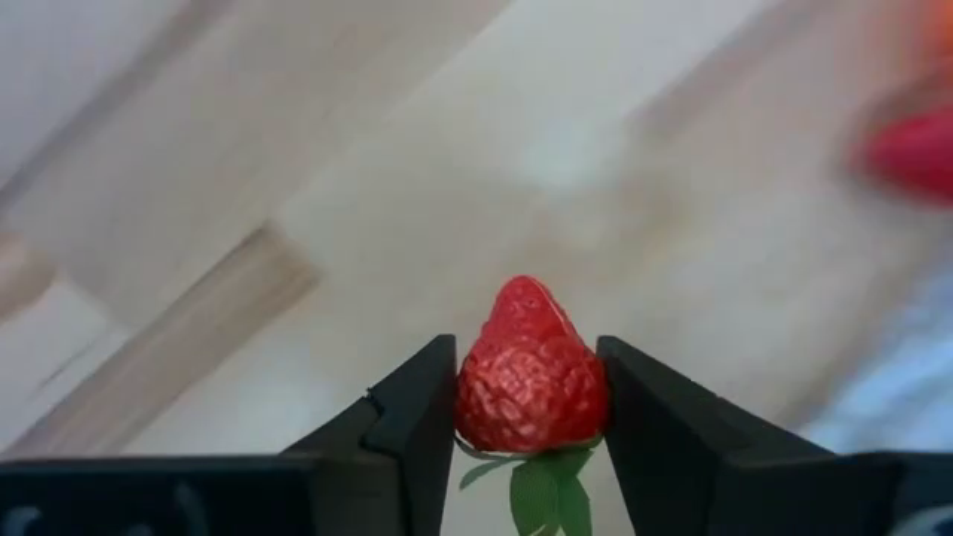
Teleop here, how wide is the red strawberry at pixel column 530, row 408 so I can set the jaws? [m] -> 0.027 m
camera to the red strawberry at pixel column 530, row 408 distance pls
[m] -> 0.087 m
